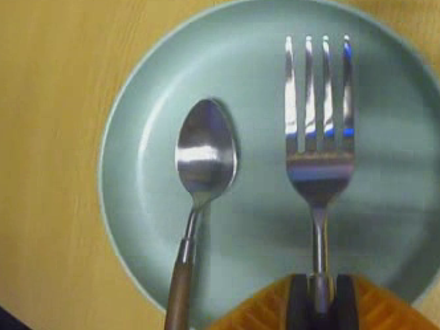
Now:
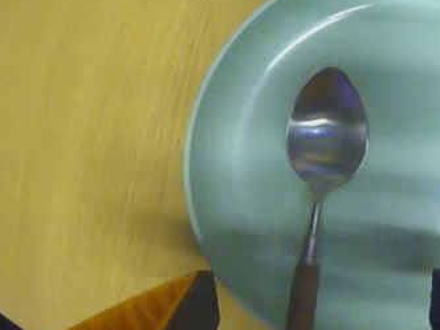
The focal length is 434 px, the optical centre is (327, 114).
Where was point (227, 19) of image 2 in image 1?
[140, 54]
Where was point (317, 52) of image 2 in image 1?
[200, 84]
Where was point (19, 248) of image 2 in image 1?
[4, 244]
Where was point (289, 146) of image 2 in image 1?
[178, 165]
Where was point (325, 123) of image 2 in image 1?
[202, 146]
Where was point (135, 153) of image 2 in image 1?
[79, 167]
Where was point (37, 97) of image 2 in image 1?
[10, 120]
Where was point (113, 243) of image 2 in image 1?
[67, 239]
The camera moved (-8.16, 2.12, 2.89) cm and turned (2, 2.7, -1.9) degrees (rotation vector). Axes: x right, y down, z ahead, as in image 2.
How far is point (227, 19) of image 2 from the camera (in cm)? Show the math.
Match in image 1: (140, 54)
Lens distortion: too large to triangulate
Estimated depth ≈ 24.4 cm
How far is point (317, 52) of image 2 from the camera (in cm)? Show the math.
Match in image 1: (200, 84)
Lens distortion: too large to triangulate
Estimated depth ≈ 21.7 cm
